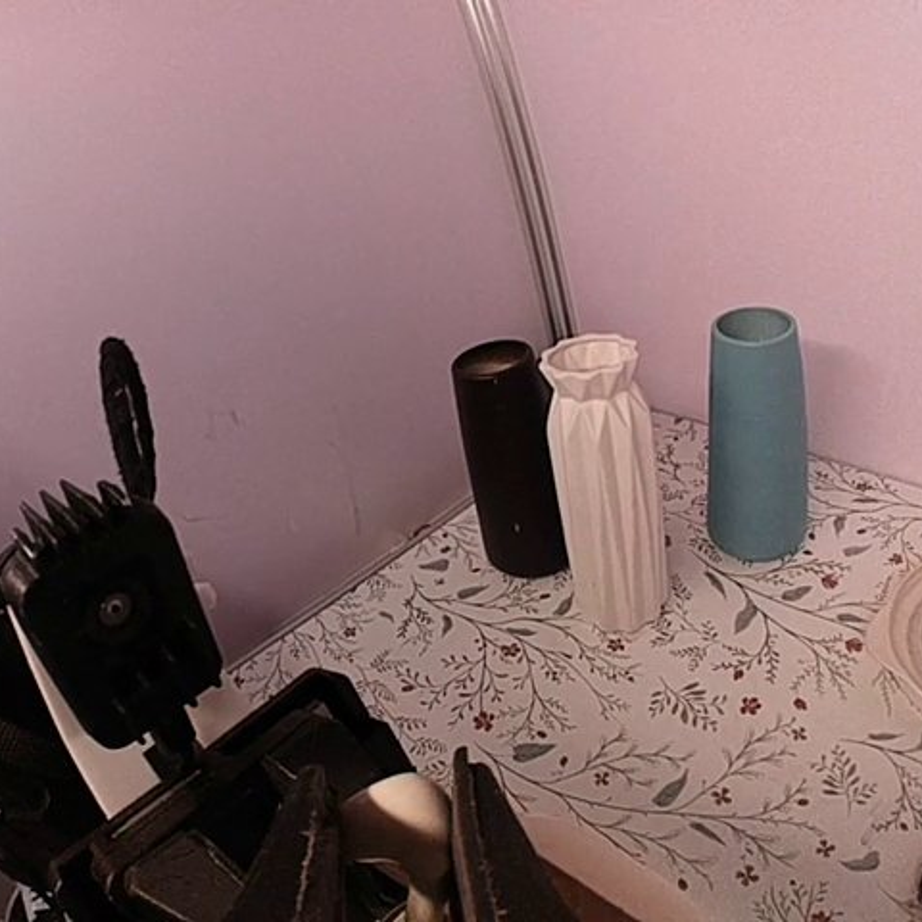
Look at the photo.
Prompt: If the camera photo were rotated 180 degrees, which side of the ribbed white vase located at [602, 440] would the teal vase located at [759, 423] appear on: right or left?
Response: Left.

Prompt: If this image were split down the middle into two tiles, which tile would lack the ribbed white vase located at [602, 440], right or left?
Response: Left.

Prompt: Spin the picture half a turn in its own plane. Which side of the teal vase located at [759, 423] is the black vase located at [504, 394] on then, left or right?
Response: Right.

